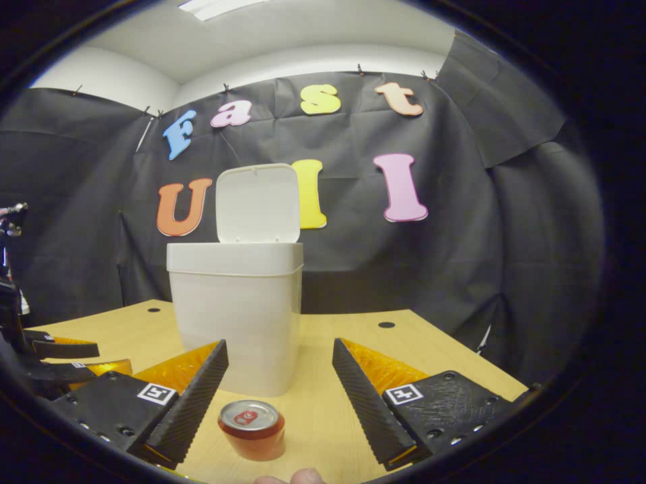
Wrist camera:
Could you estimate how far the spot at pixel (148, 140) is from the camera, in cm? 85.3 centimeters
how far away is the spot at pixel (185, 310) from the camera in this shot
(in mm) 247 millimeters
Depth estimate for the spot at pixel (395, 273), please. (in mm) 734 millimeters
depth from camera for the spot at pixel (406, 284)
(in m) 0.732 meters
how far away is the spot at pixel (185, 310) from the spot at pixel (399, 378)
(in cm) 28.8 centimeters
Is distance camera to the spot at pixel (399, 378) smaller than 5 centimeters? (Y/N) N
